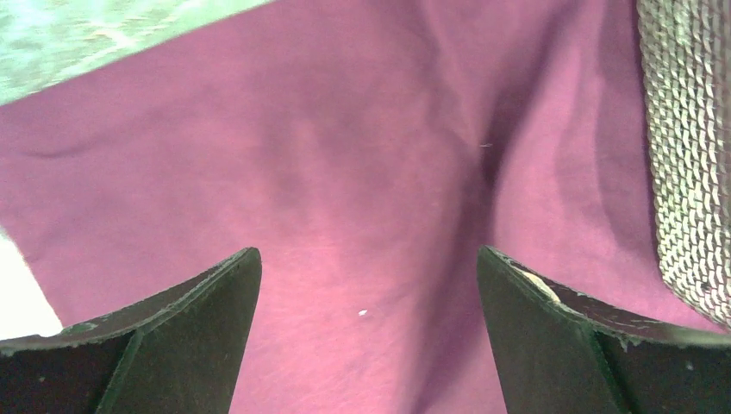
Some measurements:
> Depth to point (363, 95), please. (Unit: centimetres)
I'd say 21 cm.
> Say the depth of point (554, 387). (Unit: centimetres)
Estimated at 8 cm.
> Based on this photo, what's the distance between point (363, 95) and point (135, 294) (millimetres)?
About 190 mm.
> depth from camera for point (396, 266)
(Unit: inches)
It's about 9 in away.
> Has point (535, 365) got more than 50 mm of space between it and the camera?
Yes
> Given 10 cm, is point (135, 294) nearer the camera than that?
No
